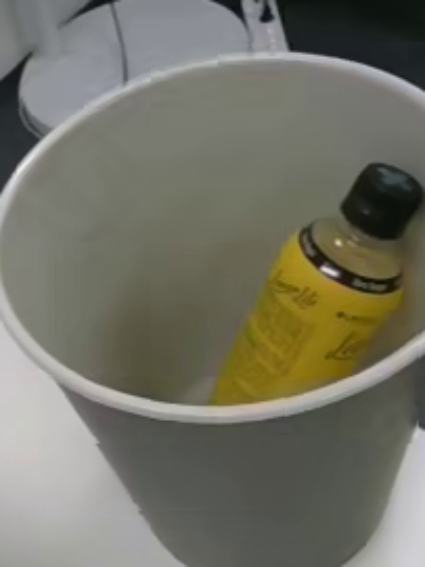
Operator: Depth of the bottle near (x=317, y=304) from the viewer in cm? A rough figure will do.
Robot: 39 centimeters
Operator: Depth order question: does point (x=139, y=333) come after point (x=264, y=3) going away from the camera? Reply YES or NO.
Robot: NO
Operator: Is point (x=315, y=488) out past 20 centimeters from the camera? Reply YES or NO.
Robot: YES
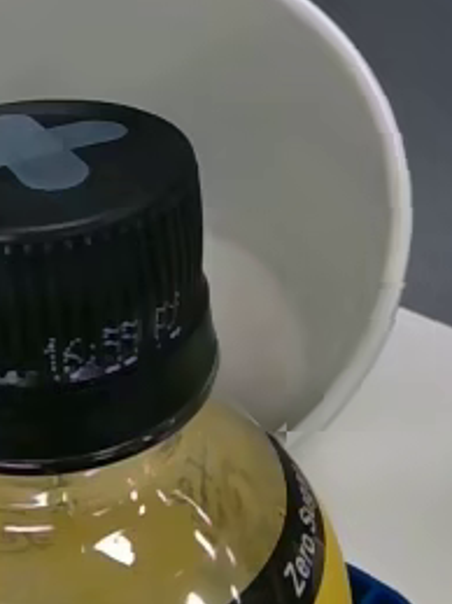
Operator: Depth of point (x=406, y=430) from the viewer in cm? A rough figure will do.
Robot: 49 centimeters
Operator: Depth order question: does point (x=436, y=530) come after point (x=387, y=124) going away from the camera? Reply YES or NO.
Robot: YES
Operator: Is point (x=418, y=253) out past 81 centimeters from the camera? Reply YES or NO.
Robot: YES
